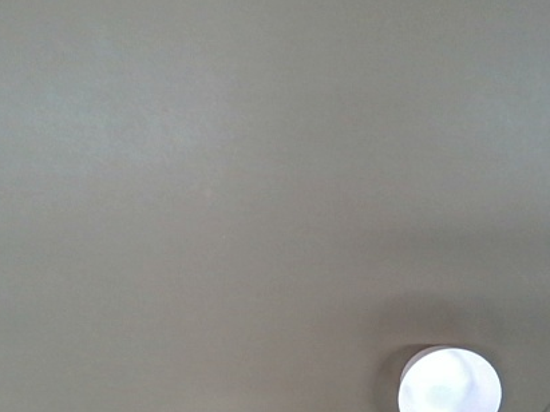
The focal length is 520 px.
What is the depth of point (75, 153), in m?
0.599
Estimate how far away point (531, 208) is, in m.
0.598
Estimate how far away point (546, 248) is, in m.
0.607
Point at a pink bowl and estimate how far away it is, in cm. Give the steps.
Position in the image: (450, 395)
Endpoints: (398, 395), (502, 395)
Size in pixels = 502 − 398 = 104 px
Real size ≈ 12.2 cm
Distance from the camera = focal length × real size ÷ size in pixels = 520 × 12.2 ÷ 104 = 61.0 cm
